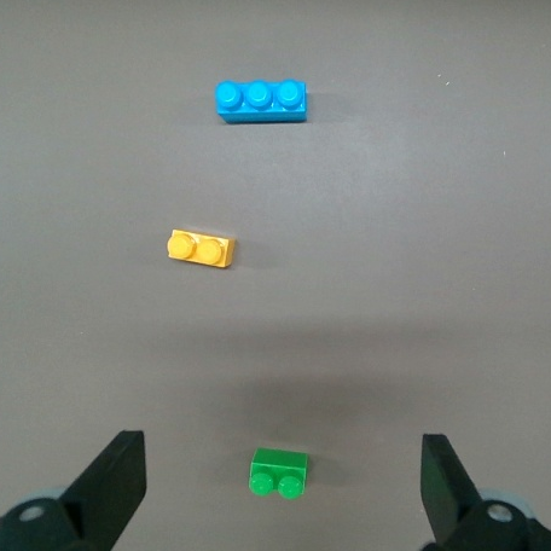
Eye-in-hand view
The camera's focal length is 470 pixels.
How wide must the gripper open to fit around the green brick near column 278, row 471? 4.3 cm
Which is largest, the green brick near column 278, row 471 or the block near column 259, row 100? the block
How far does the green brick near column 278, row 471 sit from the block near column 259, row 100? 40.4 cm
